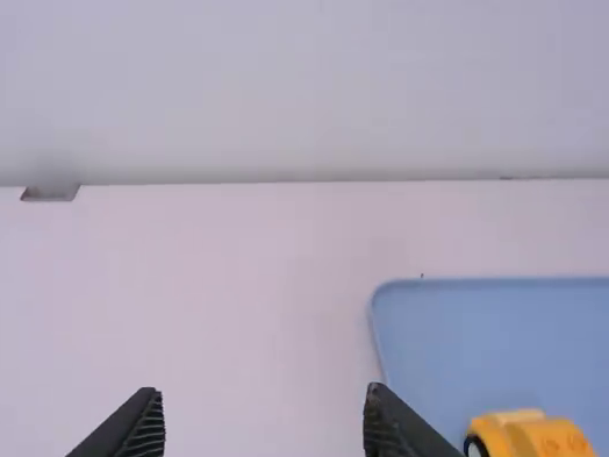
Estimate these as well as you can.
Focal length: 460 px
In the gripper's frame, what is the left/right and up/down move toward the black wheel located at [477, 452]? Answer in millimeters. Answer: right: 142 / down: 182
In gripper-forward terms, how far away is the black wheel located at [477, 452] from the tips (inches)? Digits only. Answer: 5.4
